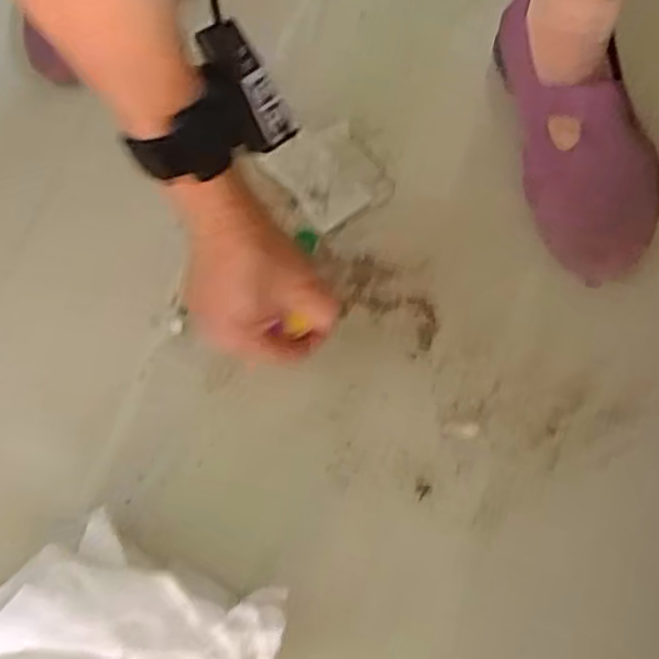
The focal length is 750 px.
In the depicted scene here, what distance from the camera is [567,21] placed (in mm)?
482

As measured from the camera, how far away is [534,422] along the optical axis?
47.8cm

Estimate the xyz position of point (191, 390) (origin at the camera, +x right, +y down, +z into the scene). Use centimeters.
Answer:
(-9.0, 4.0, 48.8)

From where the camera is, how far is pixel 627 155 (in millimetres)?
503

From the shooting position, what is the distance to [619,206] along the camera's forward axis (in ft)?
1.64

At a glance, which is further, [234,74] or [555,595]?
[555,595]

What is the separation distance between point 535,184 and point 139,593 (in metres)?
0.35

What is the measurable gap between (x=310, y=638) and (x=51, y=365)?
0.24 metres

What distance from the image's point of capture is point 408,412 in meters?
0.48

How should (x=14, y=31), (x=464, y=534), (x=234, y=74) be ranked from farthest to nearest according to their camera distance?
(x=14, y=31)
(x=464, y=534)
(x=234, y=74)

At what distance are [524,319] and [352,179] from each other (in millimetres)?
158

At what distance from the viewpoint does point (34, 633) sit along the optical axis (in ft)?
1.33

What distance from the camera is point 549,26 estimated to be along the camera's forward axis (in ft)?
1.62

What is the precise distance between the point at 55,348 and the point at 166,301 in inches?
3.19

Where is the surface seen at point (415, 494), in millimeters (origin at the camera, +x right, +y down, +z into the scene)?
(52, 100, 462)

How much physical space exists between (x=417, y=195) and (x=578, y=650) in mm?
318

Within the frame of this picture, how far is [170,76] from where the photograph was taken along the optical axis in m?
0.33

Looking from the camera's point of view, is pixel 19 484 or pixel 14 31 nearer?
pixel 19 484

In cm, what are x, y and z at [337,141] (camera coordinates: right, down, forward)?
(0.5, -14.1, 56.3)

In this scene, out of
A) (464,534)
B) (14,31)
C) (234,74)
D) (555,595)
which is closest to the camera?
(234,74)

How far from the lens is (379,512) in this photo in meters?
0.46

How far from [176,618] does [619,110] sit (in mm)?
418

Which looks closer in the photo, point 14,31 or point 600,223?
point 600,223
